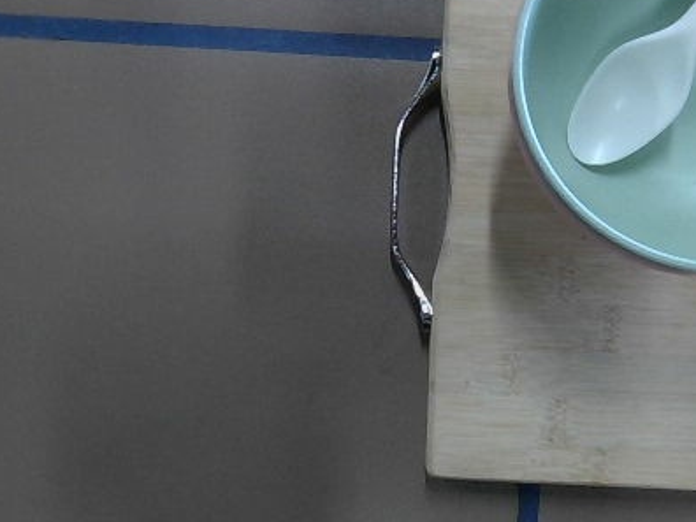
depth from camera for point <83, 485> ~34.3 centimetres
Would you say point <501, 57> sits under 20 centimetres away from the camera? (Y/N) N
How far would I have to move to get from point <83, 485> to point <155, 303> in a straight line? ~8.1 centimetres
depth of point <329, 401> ~33.8 centimetres
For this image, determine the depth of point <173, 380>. ~34.4 centimetres
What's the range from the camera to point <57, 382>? ~34.8 centimetres
